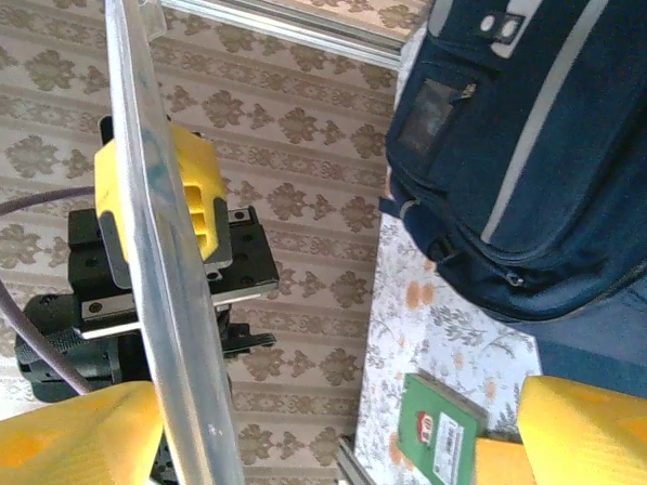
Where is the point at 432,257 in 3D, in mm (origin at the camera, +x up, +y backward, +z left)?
(-14, -402, -105)

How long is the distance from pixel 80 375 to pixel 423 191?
1.116 feet

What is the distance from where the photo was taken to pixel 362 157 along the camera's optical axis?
800 millimetres

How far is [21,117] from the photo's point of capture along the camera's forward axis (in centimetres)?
65.7

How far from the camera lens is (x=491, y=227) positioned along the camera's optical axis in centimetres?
29.5

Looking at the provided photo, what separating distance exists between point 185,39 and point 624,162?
71.9 cm

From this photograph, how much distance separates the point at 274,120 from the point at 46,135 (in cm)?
36.3

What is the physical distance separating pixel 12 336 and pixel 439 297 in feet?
2.066

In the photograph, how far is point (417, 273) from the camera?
1.863ft

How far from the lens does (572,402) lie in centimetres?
7.5

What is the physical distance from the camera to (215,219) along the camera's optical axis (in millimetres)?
186

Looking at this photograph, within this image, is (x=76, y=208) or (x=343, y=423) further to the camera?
(x=343, y=423)

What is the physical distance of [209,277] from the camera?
213 mm

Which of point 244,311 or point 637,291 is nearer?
point 637,291

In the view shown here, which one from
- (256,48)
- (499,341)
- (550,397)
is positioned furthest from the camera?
(256,48)

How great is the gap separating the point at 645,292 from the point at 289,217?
2.004 ft

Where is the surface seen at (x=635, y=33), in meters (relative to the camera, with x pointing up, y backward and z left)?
(0.109, -0.213, -0.163)

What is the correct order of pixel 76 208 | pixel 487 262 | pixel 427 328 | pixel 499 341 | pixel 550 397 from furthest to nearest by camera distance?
1. pixel 76 208
2. pixel 427 328
3. pixel 499 341
4. pixel 487 262
5. pixel 550 397

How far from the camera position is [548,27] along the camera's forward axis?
0.300 m

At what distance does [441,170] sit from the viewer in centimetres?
41.2

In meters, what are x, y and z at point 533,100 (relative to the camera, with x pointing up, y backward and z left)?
(0.097, -0.281, -0.143)

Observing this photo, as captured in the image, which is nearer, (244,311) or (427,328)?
(427,328)
